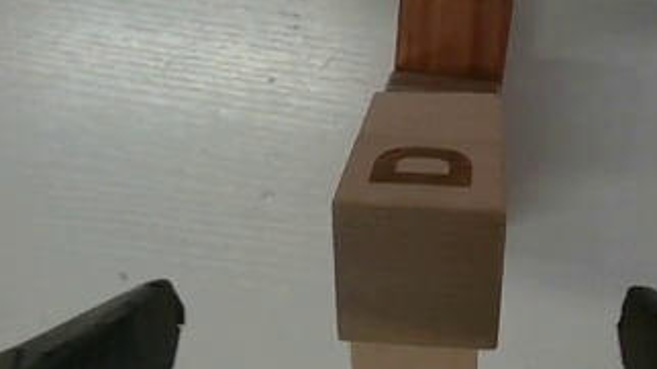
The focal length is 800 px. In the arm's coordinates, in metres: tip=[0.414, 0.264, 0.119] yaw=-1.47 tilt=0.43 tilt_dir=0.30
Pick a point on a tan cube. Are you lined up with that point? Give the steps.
Tan cube: at (419, 208)
Going straight down, the gripper lands at: (395, 305)
Offset right in the image ~ 0.005 m
Offset up in the image ~ 0.024 m
Image right, in the arm's axes = (cos(yaw), sin(yaw)) = (cos(-1.47), sin(-1.47)) = (0.101, -0.995)
Image up, in the arm's axes = (-sin(yaw), cos(yaw)) = (0.995, 0.101)
Move = offset right * image right + offset up * image up = 0.005 * (0.101, -0.995) + 0.024 * (0.995, 0.101) = (0.024, -0.003) m
New position = tip + move = (0.414, 0.264) + (0.024, -0.003) = (0.438, 0.261) m
Distance to move = sqrt(0.024**2 + (-0.003)**2) = 0.024 m
Lined up (within 0.02 m)? 0.024 >= 0.02, so no
